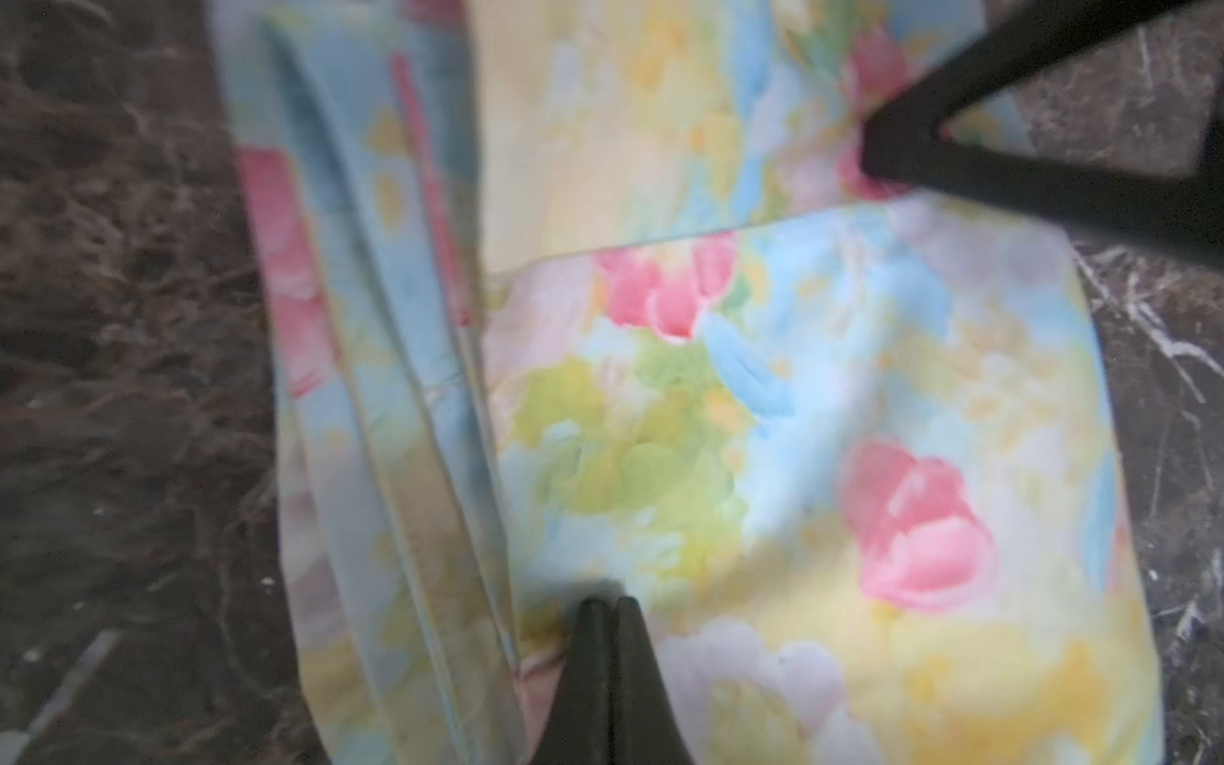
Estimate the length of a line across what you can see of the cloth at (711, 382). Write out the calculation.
Physical size ≈ 18.5 cm
Endpoints: (278, 382), (1103, 382)
Size in the image = 1103 - 278 = 825 px
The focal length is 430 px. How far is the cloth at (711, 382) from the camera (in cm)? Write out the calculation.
Depth = focal length * physical size / size in the image = 430 * 18.5 / 825 = 9.6 cm
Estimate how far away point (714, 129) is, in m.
0.086
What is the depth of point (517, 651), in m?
0.088
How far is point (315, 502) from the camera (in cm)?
8.6
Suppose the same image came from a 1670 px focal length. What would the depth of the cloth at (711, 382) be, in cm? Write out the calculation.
Depth = focal length * physical size / size in the image = 1670 * 18.5 / 825 = 37.4 cm
